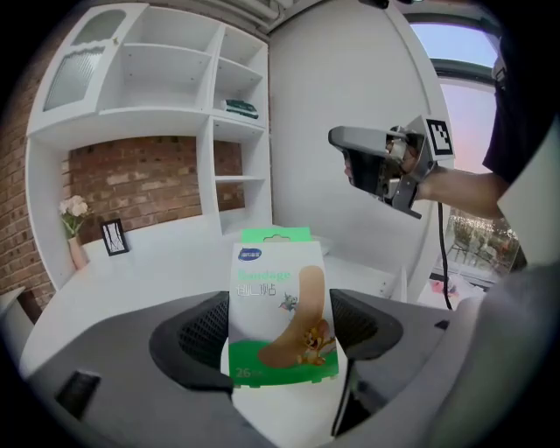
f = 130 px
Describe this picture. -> A gripper holds a green and white bandage box in front of a white desk and shelf unit against a brick wall, while a person's arm and another gripper device appear at the right.
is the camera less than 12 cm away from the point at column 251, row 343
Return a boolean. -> True
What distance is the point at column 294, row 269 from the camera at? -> 8.9 cm.
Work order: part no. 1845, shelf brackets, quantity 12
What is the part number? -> Part no. 1845
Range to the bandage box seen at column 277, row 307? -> 7.5 cm.
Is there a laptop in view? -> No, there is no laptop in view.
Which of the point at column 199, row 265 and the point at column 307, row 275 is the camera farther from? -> The point at column 199, row 265.
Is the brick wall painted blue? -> No, it's reddish-brown.
